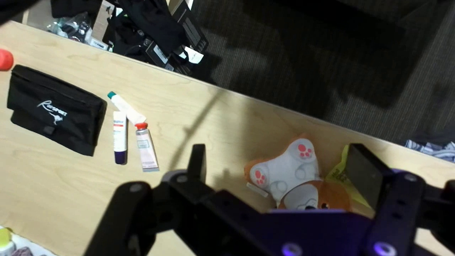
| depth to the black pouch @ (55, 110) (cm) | 43 |
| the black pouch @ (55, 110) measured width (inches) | 4 |
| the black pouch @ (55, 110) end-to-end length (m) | 0.17 |
